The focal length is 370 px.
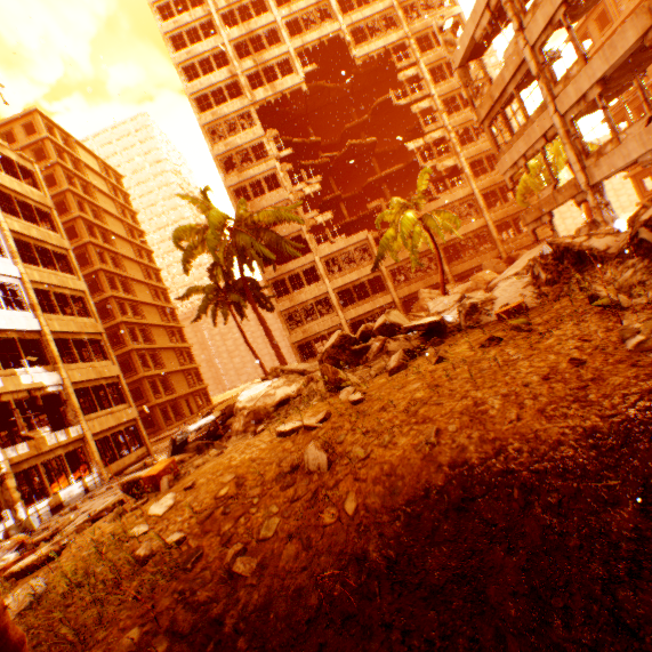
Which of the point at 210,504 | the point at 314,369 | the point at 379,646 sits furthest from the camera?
the point at 314,369

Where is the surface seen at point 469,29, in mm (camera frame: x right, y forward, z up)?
(6856, 18021, 14123)

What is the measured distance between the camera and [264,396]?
1061 cm

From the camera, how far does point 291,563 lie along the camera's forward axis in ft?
12.9

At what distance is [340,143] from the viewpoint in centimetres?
4060

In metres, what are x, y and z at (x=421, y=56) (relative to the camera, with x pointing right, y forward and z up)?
(8.45, 33.22, 23.70)

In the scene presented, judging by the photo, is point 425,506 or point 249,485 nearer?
point 425,506

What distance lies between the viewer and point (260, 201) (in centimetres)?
3282

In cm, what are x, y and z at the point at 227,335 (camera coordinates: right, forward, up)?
(-2092, 7756, -209)

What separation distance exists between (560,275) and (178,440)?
9597 mm

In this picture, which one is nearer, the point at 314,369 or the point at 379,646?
the point at 379,646

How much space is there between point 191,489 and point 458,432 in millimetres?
4452

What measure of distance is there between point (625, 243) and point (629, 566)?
15.7 feet

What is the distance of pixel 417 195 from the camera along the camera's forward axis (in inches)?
843

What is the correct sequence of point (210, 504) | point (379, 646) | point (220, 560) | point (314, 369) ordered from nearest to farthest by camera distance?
point (379, 646) < point (220, 560) < point (210, 504) < point (314, 369)

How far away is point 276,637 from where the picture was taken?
131 inches

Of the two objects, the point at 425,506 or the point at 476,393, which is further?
the point at 476,393

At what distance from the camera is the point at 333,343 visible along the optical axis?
10.7 meters

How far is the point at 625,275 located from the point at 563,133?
12.6 meters

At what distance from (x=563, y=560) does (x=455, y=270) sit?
103ft

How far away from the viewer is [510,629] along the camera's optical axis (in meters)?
2.74

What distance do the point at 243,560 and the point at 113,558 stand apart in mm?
1799

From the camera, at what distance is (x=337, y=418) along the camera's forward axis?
19.9ft
